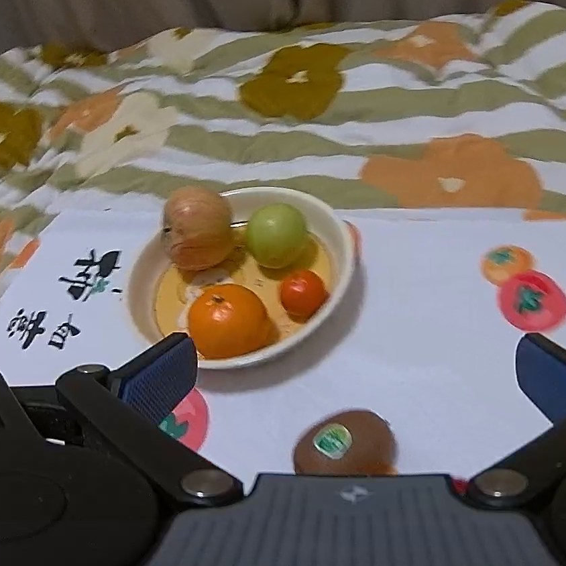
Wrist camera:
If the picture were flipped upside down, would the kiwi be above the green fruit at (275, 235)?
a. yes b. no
a

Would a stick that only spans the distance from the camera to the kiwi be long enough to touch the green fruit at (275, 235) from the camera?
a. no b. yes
a

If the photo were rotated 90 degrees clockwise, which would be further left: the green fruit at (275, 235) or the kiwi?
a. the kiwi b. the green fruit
a

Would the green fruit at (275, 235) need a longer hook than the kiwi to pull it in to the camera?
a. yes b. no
a

